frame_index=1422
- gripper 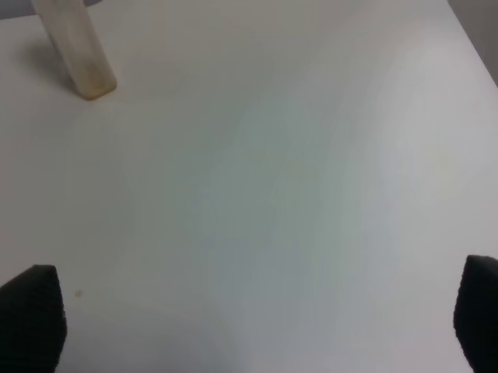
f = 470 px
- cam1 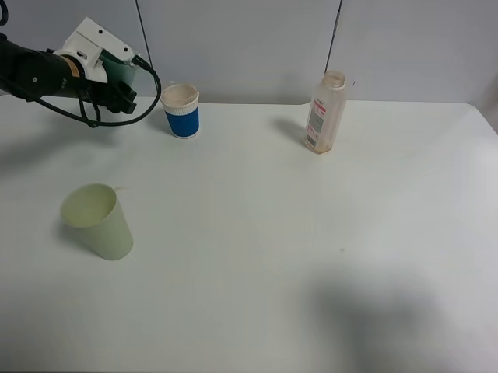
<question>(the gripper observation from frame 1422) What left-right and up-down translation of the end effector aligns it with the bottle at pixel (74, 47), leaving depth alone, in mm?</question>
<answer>172 mm left, 26 mm up</answer>
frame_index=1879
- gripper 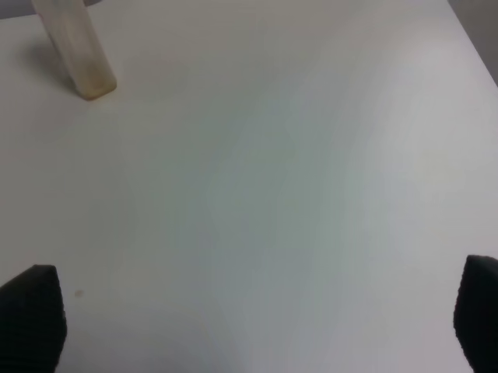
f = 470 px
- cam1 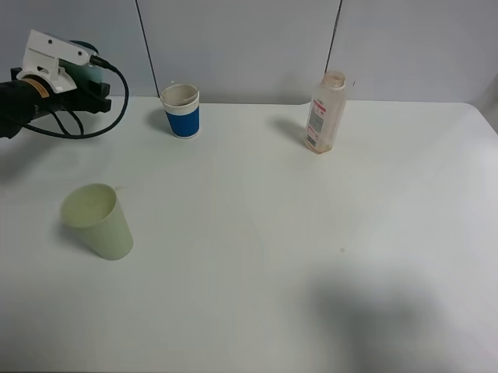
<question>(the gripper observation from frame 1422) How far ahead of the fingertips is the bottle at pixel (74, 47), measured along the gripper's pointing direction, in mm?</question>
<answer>380 mm</answer>
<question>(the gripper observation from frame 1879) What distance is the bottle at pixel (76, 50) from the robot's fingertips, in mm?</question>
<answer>419 mm</answer>
